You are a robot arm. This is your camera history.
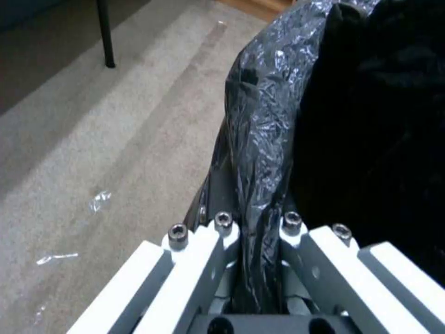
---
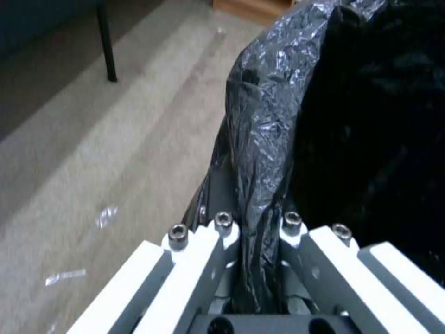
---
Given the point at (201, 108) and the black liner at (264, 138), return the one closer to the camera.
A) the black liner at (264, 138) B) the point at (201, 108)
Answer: A
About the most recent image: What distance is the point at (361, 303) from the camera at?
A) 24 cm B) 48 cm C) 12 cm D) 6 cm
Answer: D
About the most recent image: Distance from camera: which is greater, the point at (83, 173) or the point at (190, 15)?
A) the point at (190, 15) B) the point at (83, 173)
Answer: A
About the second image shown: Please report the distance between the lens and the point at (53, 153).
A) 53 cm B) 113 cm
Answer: A
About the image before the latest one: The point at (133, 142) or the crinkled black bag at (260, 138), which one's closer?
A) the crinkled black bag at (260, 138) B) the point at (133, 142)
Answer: A
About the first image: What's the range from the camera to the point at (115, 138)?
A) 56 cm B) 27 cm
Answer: A
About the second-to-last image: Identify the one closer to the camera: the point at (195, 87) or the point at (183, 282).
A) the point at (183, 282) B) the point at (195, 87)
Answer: A
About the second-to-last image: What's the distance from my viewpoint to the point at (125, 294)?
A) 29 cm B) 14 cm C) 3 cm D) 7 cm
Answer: D
